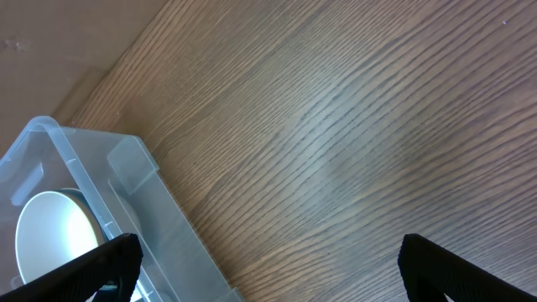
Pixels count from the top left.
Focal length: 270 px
How far forward of the tool tip is the white bowl @ (59, 234), along the tool axis, in mm? Answer: 227
how much to nudge the hand left or right for the white bowl @ (59, 234)
(in mm) Answer: left by 298
